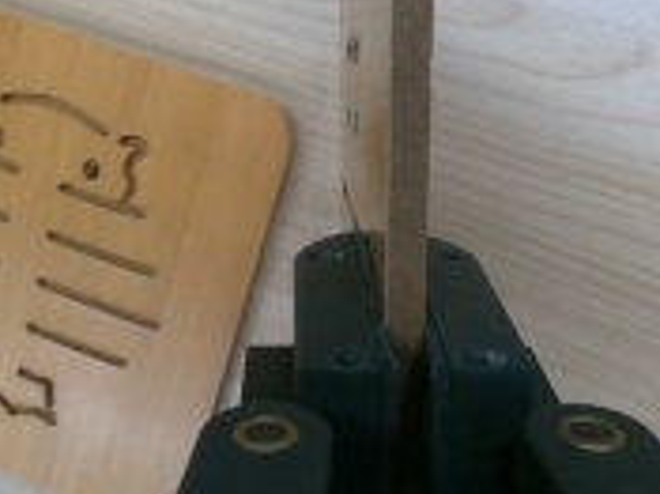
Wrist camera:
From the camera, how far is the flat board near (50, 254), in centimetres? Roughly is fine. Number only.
24

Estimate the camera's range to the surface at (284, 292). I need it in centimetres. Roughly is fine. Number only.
24

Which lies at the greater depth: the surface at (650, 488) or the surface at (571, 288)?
surface at (571, 288)

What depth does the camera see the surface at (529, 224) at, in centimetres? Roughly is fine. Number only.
22

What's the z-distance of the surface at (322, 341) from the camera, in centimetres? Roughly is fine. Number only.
8

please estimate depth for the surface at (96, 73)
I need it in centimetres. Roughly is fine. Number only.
23

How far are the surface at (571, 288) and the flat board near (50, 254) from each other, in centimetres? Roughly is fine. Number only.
15

